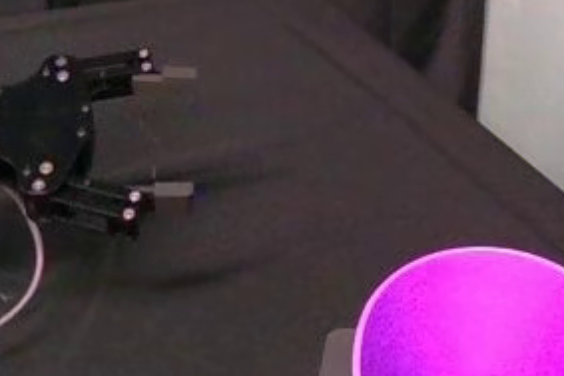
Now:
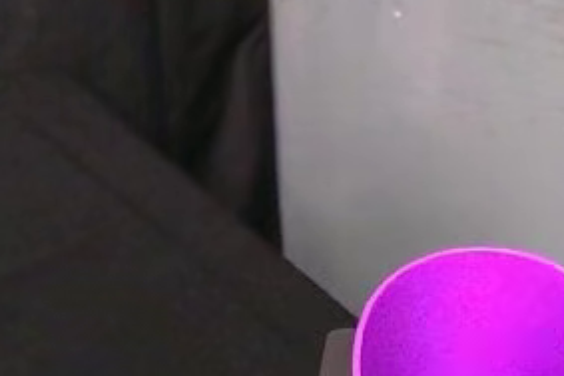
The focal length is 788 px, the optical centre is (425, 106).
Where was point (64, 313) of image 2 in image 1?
[332, 175]
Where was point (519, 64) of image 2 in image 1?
out of view
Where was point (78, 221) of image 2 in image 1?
[336, 106]
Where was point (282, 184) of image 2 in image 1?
[481, 115]
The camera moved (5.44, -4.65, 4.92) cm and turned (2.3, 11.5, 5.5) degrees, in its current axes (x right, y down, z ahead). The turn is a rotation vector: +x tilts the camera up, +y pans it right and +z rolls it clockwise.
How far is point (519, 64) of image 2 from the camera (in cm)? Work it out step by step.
Match in image 1: out of view, so can't triangulate
Depth by eye ≈ 71.2 cm
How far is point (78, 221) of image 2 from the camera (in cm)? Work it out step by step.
Match in image 1: (336, 106)
Lens distortion: small
Without the rotation = (336, 106) rotated by (-2.3, -11.5, -5.5) degrees = (172, 155)
Disparity in x = 172 − 78 = 94 px
Pixels from centre = 172 − 425 = -253 px
Depth = (focal length × move right − pixels from centre × move ahead) ÷ disparity = (788 × 5.44 − (-253) × 4.92) ÷ 94 = (4286.72 − (-1244.76)) ÷ 94 = 5531.48 ÷ 94 = 58.8 cm
